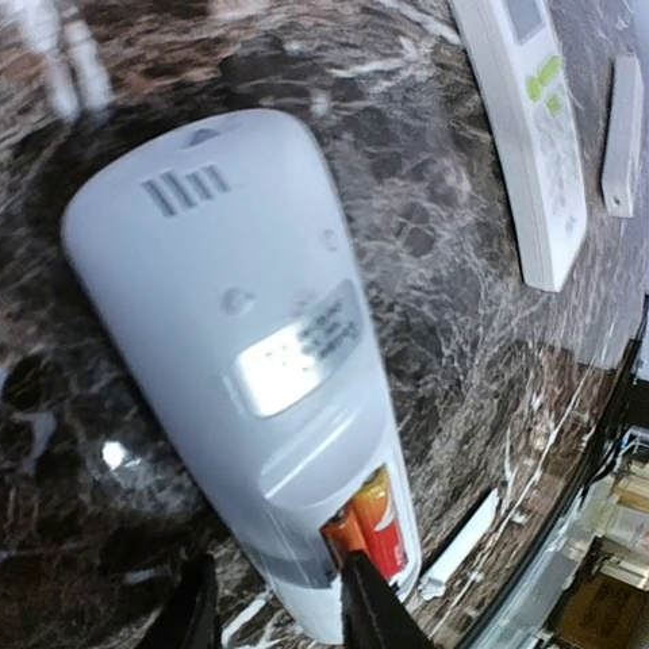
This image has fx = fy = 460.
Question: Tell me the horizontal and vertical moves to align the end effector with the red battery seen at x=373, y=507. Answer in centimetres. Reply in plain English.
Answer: 2.0 cm to the right and 1.2 cm up, roughly.

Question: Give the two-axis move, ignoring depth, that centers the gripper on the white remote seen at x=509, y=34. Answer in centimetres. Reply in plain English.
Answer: 7.0 cm to the right and 12.4 cm up in the tool frame.

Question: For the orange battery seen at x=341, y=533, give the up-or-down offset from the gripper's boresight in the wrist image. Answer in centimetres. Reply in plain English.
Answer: The orange battery seen at x=341, y=533 is 1.0 cm up.

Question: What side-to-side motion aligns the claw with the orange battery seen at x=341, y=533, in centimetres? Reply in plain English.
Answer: It's 1.2 cm to the right.

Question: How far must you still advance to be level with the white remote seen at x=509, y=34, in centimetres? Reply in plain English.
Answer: About 7.4 cm.

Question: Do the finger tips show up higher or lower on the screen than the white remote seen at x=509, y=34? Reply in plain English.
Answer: In the 2D image, the finger tips appear lower than the white remote seen at x=509, y=34.

